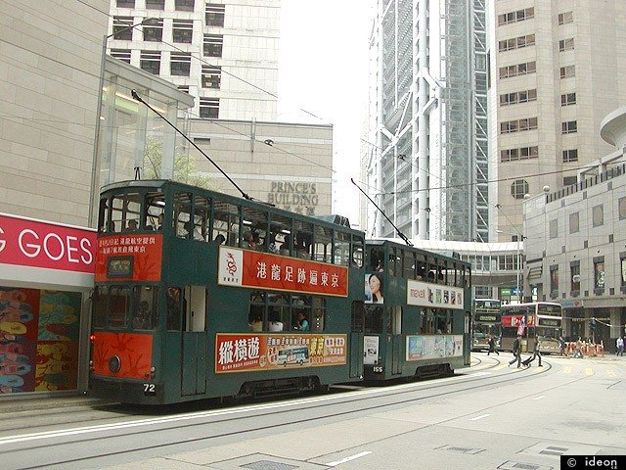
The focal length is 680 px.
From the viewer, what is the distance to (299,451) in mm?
8781

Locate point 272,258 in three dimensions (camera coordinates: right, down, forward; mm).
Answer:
(-846, 500, 14250)

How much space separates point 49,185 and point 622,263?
42.3 metres

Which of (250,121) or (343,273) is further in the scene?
(250,121)

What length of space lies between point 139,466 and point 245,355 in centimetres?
610

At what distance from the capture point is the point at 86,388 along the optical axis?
46.9 ft

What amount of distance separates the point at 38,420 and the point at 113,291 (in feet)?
8.68

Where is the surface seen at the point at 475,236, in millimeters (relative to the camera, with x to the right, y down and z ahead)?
(17706, 160, 74312)

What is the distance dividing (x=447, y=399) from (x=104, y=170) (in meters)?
13.6

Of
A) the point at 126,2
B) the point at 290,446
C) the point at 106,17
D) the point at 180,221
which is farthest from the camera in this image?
the point at 126,2

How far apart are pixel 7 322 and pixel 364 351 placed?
9.28 metres

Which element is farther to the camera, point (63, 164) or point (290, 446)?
point (63, 164)

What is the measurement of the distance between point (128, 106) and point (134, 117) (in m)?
0.51

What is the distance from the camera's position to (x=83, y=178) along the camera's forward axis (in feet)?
61.4

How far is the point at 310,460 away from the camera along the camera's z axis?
8234mm

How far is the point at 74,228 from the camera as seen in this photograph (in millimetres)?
13688

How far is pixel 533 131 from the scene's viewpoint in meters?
66.9

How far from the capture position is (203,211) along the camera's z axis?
1281cm

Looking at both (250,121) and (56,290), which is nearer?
(56,290)

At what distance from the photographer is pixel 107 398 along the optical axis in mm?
12203

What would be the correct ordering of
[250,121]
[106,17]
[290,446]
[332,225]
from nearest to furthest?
1. [290,446]
2. [332,225]
3. [106,17]
4. [250,121]

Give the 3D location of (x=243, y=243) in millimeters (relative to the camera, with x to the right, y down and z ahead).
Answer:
(-1399, 166, 13672)

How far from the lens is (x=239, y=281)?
13.4 meters
